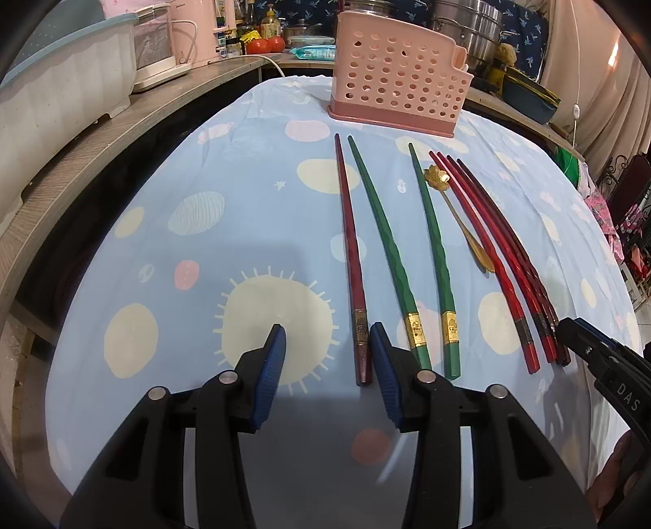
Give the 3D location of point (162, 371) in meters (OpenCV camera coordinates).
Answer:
(-0.087, 0.057, 0.104)

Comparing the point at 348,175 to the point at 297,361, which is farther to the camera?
the point at 348,175

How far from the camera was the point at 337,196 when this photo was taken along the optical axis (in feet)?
0.62

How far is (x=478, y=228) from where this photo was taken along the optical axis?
0.590 ft

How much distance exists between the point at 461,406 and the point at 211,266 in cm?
14.7

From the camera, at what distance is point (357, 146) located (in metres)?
0.24

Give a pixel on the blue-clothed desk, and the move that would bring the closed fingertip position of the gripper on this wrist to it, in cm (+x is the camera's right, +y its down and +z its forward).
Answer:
(204,244), offset (-8.1, -4.8, 2.2)

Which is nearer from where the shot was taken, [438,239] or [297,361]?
[297,361]

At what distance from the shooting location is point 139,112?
228 millimetres

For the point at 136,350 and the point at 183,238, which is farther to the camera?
the point at 183,238

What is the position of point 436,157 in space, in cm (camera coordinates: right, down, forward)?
(12.1, -11.8, 23.9)

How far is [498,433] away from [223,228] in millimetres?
182

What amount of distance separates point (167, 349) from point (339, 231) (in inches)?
5.12

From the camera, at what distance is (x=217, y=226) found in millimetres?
163

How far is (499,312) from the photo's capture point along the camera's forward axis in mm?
139

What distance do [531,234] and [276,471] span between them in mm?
282

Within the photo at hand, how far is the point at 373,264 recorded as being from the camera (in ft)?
0.51

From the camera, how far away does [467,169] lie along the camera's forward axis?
9.17 inches
